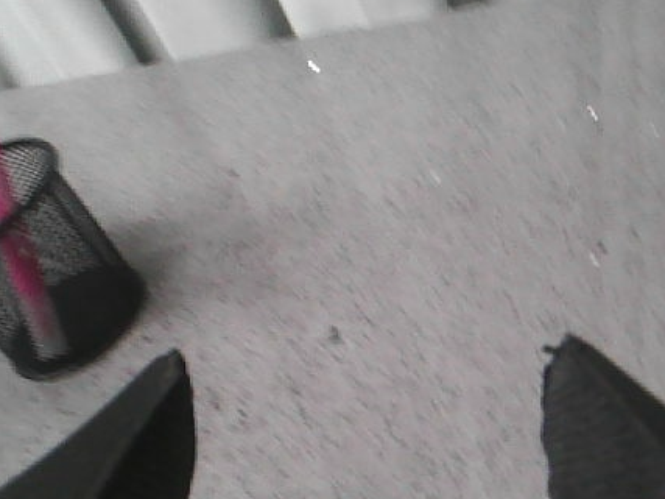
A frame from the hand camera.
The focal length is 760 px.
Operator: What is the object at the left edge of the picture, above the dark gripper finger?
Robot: It is a black mesh holder, like a pen cup.
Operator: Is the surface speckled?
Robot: Yes, it is speckled.
Operator: Depth check: is the spot at (61, 109) in front of the spot at (201, 420) from the camera's point of view? Format: JSON
Robot: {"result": false}
Operator: Check whether the distance from the camera to the spot at (80, 398) is below 620 millimeters. Format: JSON
Robot: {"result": true}
Operator: Estimate how far from the lens the bin at (58, 267) is. [millimeters] Roughly is fine. Format: JSON
Robot: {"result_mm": 409}
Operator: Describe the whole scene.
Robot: A speckled grey surface fills most of the view, with a black mesh holder containing something pinkish-red standing at the left. Two dark, blurry gripper fingers reach in from the bottom corners. Pale, ridged material is visible along the top left.
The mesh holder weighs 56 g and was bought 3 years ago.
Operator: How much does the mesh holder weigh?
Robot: The mesh holder weighs 56 g.
